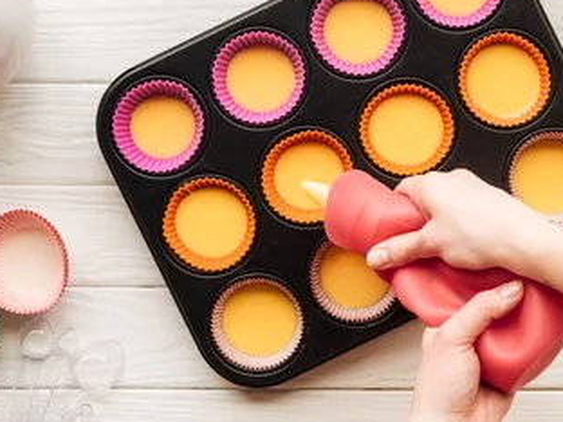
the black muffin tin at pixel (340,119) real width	13.1 inches
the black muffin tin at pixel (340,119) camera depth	42.3 inches
